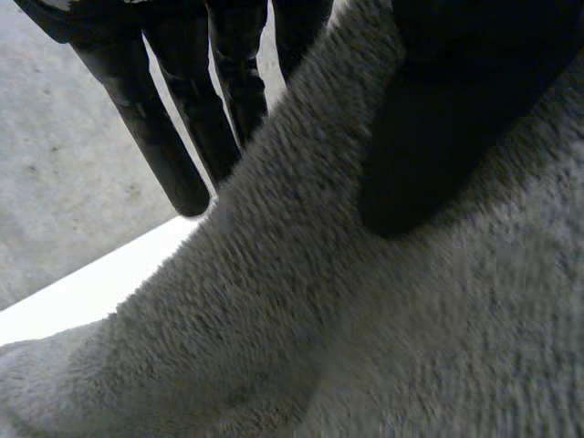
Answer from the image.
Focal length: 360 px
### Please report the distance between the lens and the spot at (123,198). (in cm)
~57.1 cm

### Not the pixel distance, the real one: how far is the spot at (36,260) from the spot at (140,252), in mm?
~132 mm

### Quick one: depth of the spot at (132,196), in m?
~0.583 m

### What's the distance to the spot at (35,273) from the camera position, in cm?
~48.3 cm

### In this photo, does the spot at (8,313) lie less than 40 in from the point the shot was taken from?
Yes

